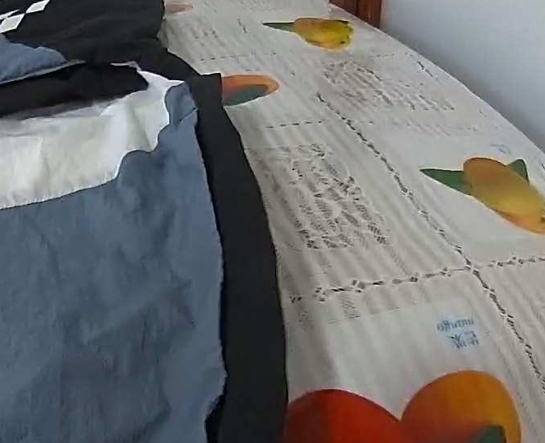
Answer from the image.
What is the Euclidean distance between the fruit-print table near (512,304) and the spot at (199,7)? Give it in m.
0.422 meters

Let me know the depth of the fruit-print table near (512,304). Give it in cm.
18.2 centimeters

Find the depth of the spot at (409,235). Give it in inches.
8.1 inches

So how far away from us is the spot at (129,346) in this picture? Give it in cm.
13.0 centimeters

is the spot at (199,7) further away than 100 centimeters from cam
No

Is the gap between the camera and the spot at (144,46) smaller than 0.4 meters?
Yes

